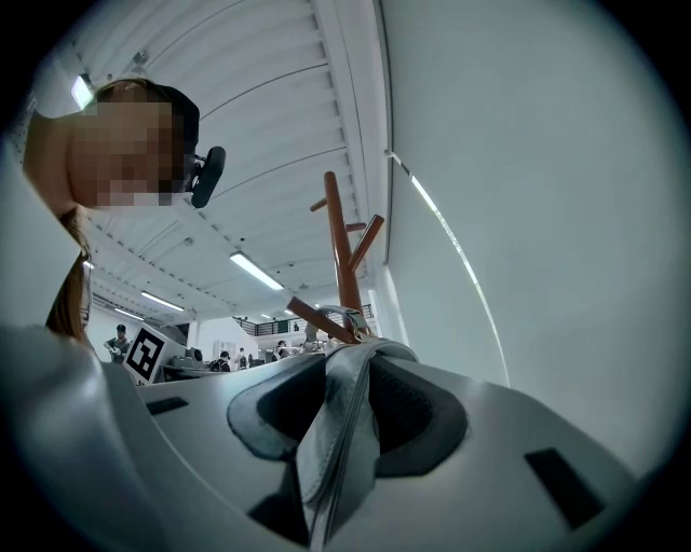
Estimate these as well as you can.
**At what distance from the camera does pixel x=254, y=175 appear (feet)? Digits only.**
4.5

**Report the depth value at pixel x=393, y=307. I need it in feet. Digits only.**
7.5

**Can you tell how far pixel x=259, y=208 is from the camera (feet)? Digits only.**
5.6

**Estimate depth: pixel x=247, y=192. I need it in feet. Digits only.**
4.9

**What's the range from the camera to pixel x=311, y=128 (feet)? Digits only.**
3.6

